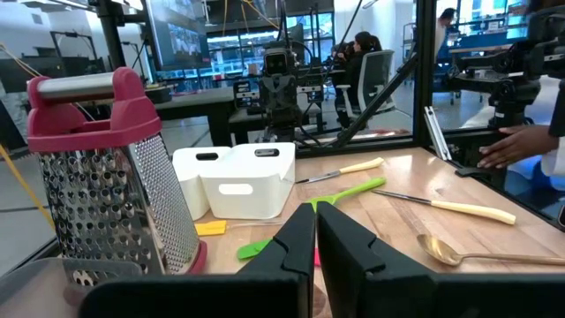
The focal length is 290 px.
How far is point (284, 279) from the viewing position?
3.5cm

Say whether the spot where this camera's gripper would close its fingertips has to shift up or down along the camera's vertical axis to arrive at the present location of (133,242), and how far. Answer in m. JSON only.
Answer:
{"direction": "down", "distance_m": 0.063}

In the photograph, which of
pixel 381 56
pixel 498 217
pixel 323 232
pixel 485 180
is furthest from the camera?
pixel 381 56

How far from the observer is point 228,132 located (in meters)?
1.10

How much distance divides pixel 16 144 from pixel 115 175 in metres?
5.67

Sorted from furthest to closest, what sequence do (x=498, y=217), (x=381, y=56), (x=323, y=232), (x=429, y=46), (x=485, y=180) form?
1. (x=381, y=56)
2. (x=429, y=46)
3. (x=485, y=180)
4. (x=498, y=217)
5. (x=323, y=232)

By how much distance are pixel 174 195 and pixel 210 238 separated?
0.13 metres

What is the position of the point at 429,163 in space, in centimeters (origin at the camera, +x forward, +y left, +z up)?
(63.3, -32.2, -0.4)

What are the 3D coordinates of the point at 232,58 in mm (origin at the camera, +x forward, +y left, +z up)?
(3895, 712, 1411)

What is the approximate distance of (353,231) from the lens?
78 mm

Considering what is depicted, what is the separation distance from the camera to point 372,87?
9.912 feet

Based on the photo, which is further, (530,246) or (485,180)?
(485,180)

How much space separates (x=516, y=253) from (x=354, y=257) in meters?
0.39

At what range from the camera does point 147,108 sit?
29.8 cm

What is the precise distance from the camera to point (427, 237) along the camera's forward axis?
35.4 centimetres

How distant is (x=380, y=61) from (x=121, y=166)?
303.7 cm

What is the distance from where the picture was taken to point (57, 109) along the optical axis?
29.7 cm

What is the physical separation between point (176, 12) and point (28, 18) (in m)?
4.87

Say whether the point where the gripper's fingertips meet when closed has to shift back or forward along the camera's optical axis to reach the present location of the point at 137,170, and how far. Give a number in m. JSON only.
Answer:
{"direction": "forward", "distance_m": 0.171}

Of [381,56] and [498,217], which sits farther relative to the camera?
[381,56]

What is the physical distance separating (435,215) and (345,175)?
0.22 m

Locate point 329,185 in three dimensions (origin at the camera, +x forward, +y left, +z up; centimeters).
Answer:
(58.0, -9.1, -4.6)

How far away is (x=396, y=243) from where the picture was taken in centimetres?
38.1

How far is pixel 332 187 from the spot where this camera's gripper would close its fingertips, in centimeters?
46.8

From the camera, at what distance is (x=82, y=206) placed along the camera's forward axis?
28.4 cm

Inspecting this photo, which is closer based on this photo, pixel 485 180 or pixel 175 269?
pixel 175 269

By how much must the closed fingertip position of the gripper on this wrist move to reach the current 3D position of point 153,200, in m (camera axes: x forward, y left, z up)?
(0.189, 0.148, -0.022)
